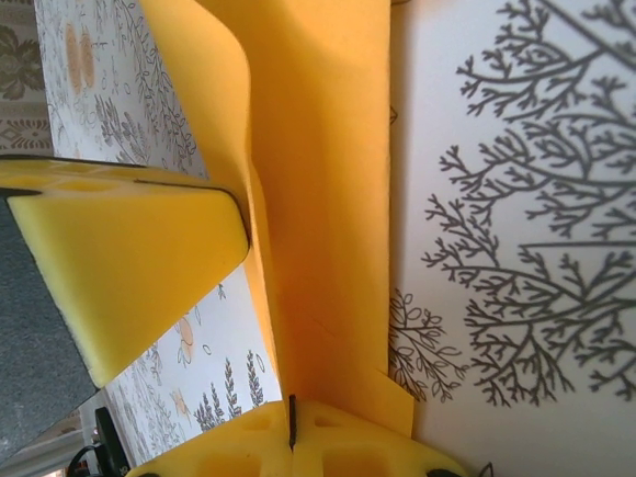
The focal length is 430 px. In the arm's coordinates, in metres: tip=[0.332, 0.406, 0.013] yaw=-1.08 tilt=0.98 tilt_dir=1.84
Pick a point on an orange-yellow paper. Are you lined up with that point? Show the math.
Orange-yellow paper: at (281, 77)
Going straight down, the gripper lands at: (318, 410)
Offset right in the image ≈ -0.002 m
Offset up in the image ≈ 0.070 m
Image right, in the arm's axes = (cos(yaw), sin(yaw)) = (cos(-1.08), sin(-1.08)) = (0.471, -0.882)
Image up, in the arm's axes = (-sin(yaw), cos(yaw)) = (0.882, 0.471)
Move = offset right × image right + offset up × image up = -0.002 × (0.471, -0.882) + 0.070 × (0.882, 0.471) = (0.061, 0.035) m
New position = tip + move = (0.332, 0.406) + (0.061, 0.035) = (0.393, 0.441) m
Distance to move = √(0.061² + 0.035²) = 0.070 m
Lined up (within 0.02 m)? 0.070 ≥ 0.02, so no
